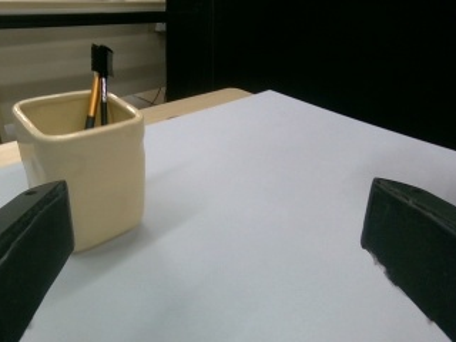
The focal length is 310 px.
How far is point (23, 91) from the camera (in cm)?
134.7
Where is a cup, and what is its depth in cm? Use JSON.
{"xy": [93, 157], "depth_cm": 21.5}
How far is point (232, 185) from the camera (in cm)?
36.0
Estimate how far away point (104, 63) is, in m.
0.267
